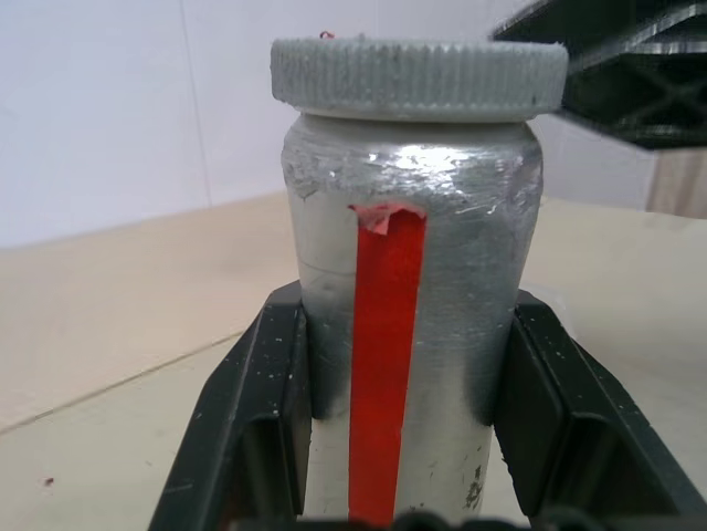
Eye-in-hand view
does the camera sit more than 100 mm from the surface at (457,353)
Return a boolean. false
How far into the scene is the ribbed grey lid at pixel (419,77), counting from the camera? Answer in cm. About 5.5 cm.
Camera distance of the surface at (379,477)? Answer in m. 0.075 m, roughly.
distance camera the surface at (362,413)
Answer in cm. Somewhere near 6.9 cm.
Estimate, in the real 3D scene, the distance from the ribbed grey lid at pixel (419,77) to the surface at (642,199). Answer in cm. It's about 89.5 cm.
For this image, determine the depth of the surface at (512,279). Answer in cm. Somewhere near 6.8 cm.
